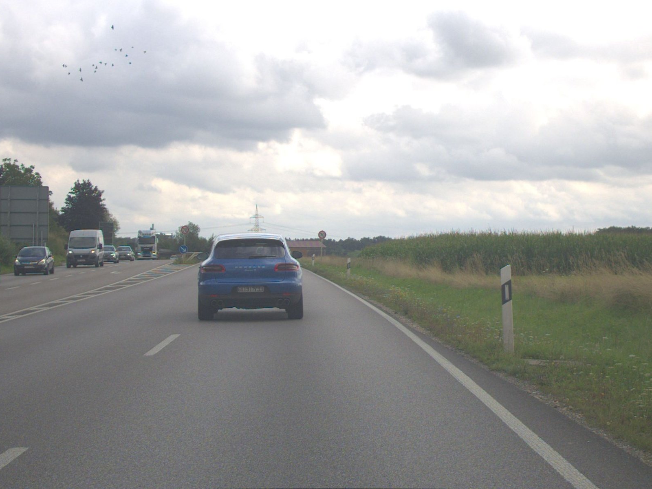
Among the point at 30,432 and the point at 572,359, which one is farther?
the point at 572,359

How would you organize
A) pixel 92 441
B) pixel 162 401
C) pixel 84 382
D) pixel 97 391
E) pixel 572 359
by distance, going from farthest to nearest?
pixel 572 359 > pixel 84 382 > pixel 97 391 > pixel 162 401 > pixel 92 441

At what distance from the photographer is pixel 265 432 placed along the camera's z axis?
33.9 feet

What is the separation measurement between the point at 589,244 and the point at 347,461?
66.9 metres

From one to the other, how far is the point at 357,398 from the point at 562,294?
18.6 meters

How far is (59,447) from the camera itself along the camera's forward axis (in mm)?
9744

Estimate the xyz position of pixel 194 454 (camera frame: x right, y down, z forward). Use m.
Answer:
(-0.88, 1.41, 9.43)

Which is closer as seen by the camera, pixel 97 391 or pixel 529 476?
pixel 529 476

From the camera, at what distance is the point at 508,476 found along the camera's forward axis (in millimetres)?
8555

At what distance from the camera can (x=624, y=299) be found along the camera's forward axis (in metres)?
23.7

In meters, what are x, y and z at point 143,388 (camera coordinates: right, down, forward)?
(-1.77, 1.38, 13.54)

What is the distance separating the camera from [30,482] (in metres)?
8.43

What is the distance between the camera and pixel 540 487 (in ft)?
26.6

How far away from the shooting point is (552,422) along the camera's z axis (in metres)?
10.8

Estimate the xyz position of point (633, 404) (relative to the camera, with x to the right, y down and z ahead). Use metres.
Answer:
(2.76, 1.42, 12.51)

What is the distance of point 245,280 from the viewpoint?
78.9 ft

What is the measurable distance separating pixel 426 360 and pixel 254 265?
831 centimetres

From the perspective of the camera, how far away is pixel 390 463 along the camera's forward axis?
896cm

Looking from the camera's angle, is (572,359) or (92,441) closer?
(92,441)

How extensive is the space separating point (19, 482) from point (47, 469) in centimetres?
51

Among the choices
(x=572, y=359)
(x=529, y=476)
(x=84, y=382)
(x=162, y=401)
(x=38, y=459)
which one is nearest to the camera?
(x=529, y=476)

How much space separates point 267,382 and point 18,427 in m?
3.51

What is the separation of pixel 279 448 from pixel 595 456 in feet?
6.96
